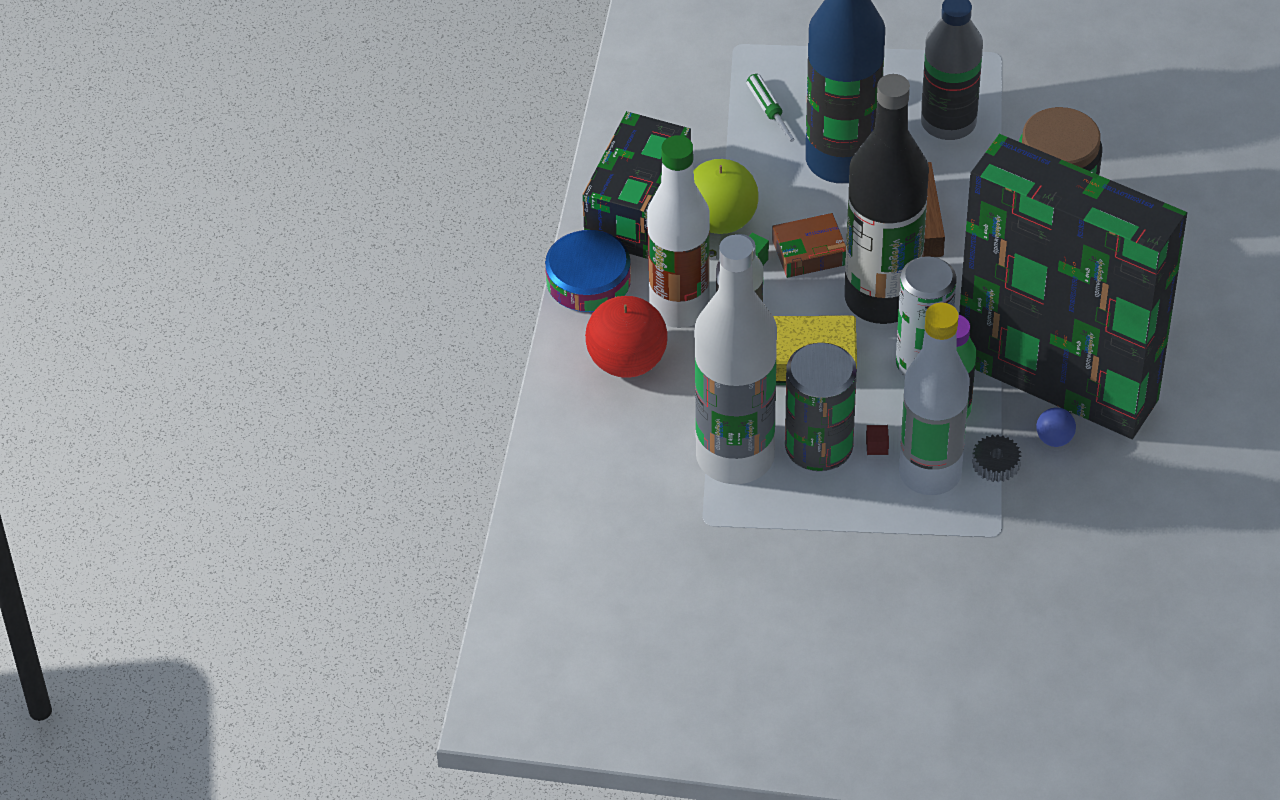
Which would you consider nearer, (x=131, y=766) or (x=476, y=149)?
(x=131, y=766)

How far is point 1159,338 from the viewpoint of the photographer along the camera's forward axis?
3.347m

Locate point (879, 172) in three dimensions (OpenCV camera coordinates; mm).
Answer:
(227, -215, 3365)

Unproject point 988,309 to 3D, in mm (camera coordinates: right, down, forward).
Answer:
(334, -87, 3402)

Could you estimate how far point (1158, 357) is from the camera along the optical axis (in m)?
3.376

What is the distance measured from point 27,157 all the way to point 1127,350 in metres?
2.048

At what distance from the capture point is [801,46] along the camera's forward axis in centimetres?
376.1

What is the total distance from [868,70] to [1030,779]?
75.4cm

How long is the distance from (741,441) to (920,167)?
313 mm

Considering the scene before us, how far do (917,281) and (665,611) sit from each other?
398 mm

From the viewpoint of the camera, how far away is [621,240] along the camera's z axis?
3.572 m

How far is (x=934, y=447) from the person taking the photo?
3.329 meters

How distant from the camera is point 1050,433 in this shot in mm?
3396

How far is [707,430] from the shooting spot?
3352 millimetres

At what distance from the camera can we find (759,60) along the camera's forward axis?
3749 millimetres

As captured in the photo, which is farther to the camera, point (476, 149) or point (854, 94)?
point (476, 149)
